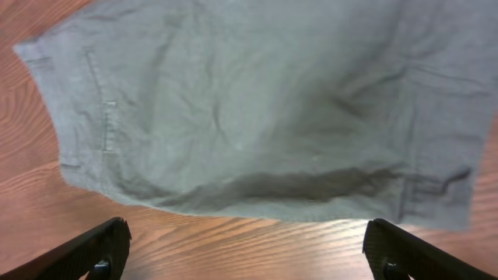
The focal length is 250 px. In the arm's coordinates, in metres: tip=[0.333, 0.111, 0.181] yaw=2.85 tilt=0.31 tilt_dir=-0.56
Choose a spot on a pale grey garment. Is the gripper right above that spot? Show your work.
Pale grey garment: at (292, 110)
Going straight down, the gripper lands at: (300, 113)
Offset right in the picture ≈ -0.008 m
Offset up in the picture ≈ 0.004 m
Picture right, in the arm's axes = (cos(yaw), sin(yaw)) = (cos(2.85), sin(2.85)) = (-0.958, 0.287)
Picture up, in the arm's axes = (-sin(yaw), cos(yaw)) = (-0.287, -0.958)
Move = offset right × picture right + offset up × picture up = -0.008 × (-0.958, 0.287) + 0.004 × (-0.287, -0.958) = (0.007, -0.006) m
Goal = tip + move = (0.333, 0.111) + (0.007, -0.006) = (0.340, 0.105) m
Distance to move = √(0.007² + (-0.006)²) = 0.009 m
Lined up (within 0.02 m)? 0.009 < 0.02, so yes
